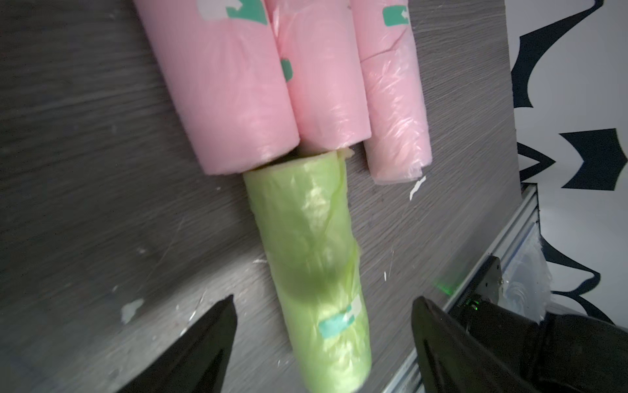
Q: Robot self-check: advance 21 inches in gripper direction; still short of the aluminium rail at (503, 244)? Format: JSON
A: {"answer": false}
Q: What lateral offset do the fingertips have to make up to be aligned with the aluminium rail at (503, 244)? In inches, please. Round it. Format: JSON Use signs: + is right.
A: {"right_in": 12}
